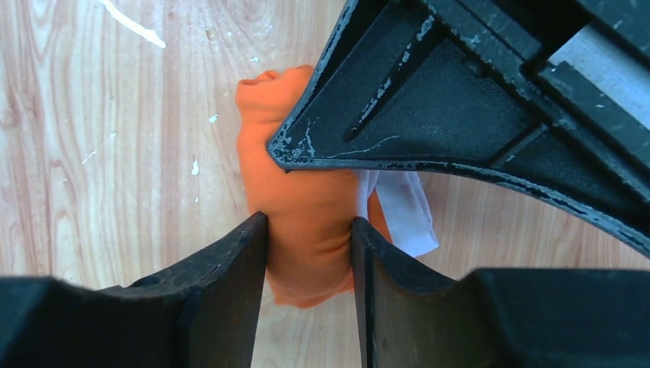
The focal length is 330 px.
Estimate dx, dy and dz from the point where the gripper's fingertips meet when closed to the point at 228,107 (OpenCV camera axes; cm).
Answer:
(-4.0, -5.4, 1.1)

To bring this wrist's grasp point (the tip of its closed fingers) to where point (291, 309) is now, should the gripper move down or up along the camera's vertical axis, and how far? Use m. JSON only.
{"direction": "down", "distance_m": 0.054}

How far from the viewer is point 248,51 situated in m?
0.16

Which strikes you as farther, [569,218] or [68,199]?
[569,218]

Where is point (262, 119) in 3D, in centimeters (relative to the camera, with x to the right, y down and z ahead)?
(-2.4, -2.5, 13.5)

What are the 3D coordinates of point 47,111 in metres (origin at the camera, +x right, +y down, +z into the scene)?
(-0.126, -0.032, 0.150)

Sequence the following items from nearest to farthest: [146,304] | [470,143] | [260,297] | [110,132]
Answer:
[146,304] → [470,143] → [260,297] → [110,132]

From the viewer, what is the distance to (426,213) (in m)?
0.17

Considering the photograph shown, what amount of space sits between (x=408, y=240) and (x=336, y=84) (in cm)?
8.7

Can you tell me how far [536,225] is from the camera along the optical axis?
7.73 inches

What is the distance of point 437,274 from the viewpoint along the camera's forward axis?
0.08 meters

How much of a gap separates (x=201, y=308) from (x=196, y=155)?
0.344 ft

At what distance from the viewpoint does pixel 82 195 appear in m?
0.16

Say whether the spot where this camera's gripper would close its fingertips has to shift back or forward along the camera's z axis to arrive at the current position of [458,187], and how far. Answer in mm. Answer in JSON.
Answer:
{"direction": "forward", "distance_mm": 36}

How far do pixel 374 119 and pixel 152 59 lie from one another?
0.367 feet

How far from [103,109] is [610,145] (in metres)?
0.18

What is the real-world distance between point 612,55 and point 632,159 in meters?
0.02

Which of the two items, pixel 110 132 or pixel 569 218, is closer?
pixel 110 132

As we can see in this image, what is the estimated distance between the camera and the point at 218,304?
8.5cm

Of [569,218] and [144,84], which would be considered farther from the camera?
[569,218]

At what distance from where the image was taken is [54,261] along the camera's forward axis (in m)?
0.16

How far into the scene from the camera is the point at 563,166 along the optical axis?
0.260 feet

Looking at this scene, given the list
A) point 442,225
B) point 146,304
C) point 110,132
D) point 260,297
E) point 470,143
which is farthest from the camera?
point 442,225

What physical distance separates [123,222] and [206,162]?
0.169 feet

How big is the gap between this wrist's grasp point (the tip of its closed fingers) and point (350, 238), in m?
0.02

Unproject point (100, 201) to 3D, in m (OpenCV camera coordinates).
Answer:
(-0.109, 0.009, 0.160)

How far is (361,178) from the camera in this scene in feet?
0.46
